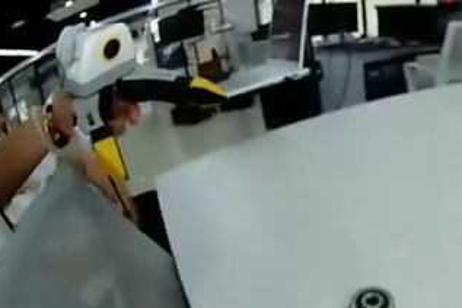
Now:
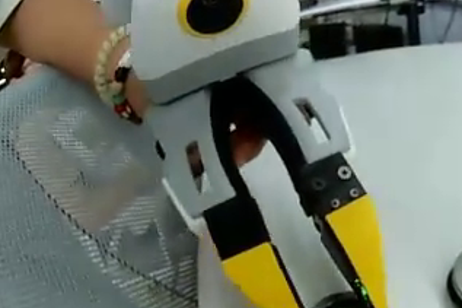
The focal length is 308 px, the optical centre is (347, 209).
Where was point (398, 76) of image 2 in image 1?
[303, 155]
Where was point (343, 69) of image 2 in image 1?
[258, 150]
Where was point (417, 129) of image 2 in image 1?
[321, 207]
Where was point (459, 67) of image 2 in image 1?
[352, 137]
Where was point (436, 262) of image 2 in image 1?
[342, 300]
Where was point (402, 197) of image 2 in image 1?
[317, 263]
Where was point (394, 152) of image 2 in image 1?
[307, 230]
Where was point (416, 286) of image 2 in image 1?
out of view
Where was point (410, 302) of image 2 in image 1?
out of view
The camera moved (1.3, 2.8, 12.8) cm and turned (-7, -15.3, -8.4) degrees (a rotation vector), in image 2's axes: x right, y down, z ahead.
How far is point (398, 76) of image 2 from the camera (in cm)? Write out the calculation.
Match in image 1: (303, 155)
Lens distortion: too large to triangulate
Depth by eye: about 42.6 cm
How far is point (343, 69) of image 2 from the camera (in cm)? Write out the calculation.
Match in image 1: (258, 150)
Lens distortion: too large to triangulate
Depth by eye: about 48.8 cm
